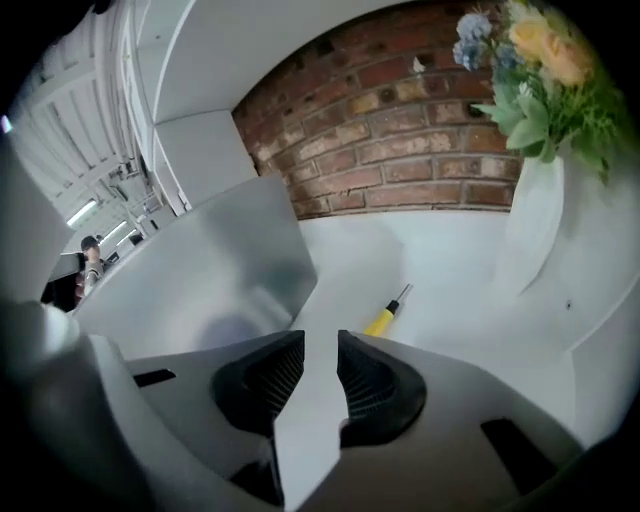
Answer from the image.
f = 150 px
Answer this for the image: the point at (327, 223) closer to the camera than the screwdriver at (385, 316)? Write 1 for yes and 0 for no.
0
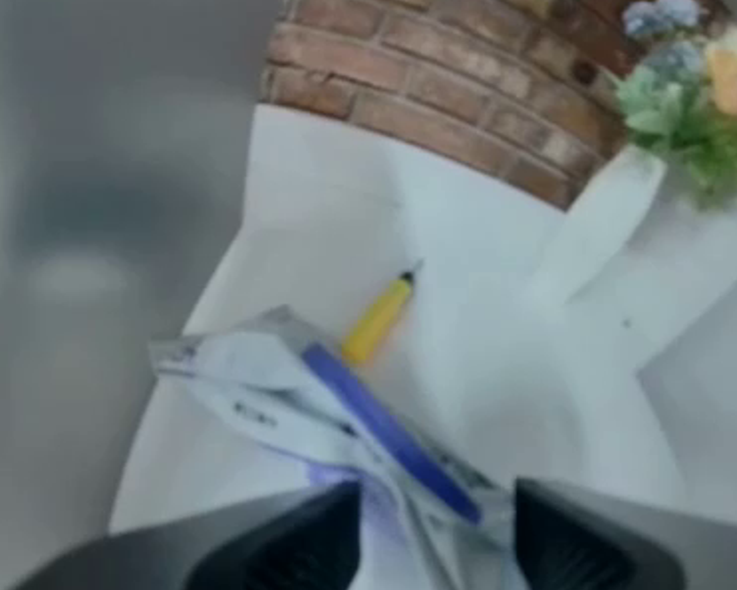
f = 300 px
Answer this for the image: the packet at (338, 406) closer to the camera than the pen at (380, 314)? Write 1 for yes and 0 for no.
1
